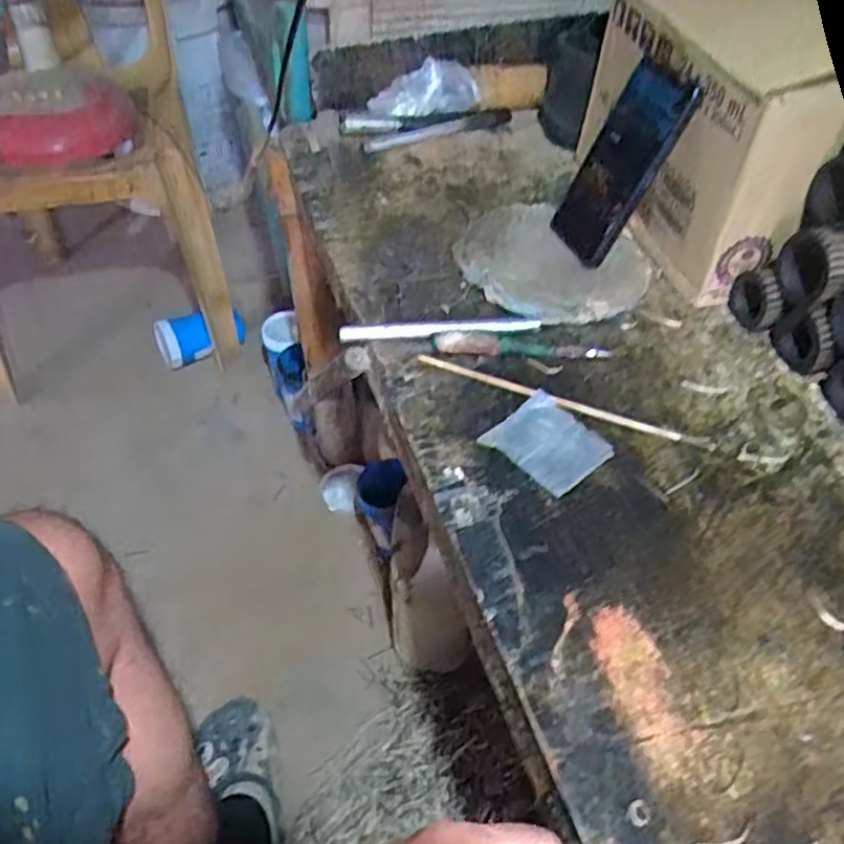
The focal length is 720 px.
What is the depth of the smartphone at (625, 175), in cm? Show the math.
Edge pixels: (675, 73), (570, 250)
Physical size across the line of sight ≈ 17.6 cm
Size in pixels = sqrt((675 - 570)^2 + (250 - 73)^2) = 206 px
Distance from the camera = focal length * physical size / size in pixels = 720 * 17.6 / 206 = 61.5 cm
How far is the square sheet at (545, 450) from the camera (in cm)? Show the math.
Edge pixels: (477, 440), (614, 453)
Physical size across the line of sight ≈ 9.7 cm
Size in pixels = sqrt((614 - 477)^2 + (453 - 440)^2) = 138 px
Distance from the camera = focal length * physical size / size in pixels = 720 * 9.7 / 138 = 50.6 cm
